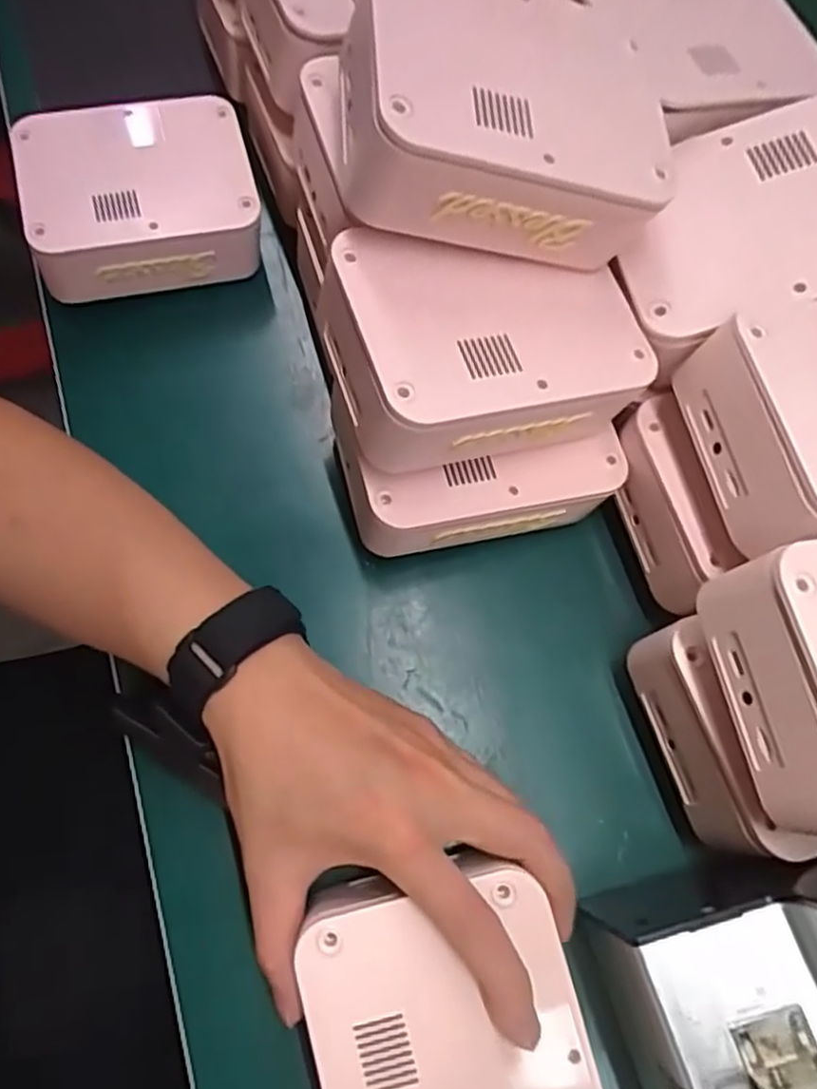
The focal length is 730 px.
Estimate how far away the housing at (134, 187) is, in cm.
43.0
